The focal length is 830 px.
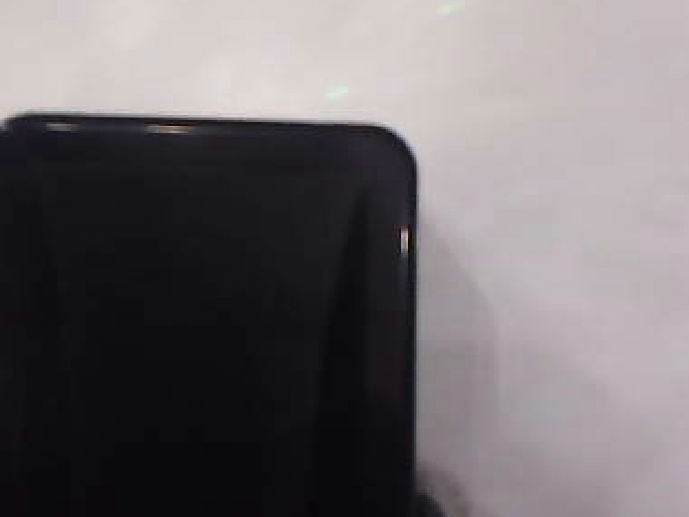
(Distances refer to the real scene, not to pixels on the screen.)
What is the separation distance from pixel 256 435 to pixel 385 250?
2.6cm

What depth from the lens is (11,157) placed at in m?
0.09

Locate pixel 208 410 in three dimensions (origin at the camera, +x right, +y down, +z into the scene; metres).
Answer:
(-0.016, 0.017, 0.096)

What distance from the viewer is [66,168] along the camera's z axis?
0.09 metres

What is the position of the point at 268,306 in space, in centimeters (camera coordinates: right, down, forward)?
(-0.9, 0.6, 9.6)

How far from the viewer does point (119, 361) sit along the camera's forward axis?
0.10m

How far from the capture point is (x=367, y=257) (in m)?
0.10

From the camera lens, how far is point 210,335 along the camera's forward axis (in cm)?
9.6

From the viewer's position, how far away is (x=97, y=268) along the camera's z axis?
9.4 centimetres

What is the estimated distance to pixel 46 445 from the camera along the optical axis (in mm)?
93

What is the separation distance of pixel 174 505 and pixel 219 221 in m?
0.03

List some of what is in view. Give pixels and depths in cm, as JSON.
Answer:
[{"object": "black magnetic eraser", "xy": [197, 368], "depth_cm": 9.6}]

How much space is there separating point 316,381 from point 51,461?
3.1 centimetres

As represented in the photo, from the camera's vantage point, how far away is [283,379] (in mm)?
97
